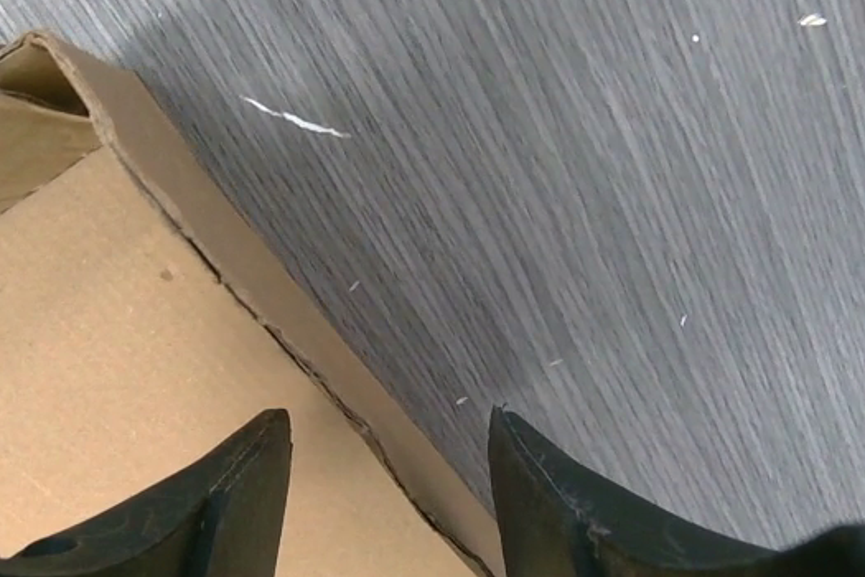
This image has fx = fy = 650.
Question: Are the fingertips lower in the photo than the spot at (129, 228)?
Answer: Yes.

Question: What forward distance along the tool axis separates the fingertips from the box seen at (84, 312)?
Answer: The box seen at (84, 312): 2.5cm.

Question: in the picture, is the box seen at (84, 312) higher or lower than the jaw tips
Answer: The box seen at (84, 312) is higher in the picture.

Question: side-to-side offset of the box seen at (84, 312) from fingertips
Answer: Just about 7.4cm left.

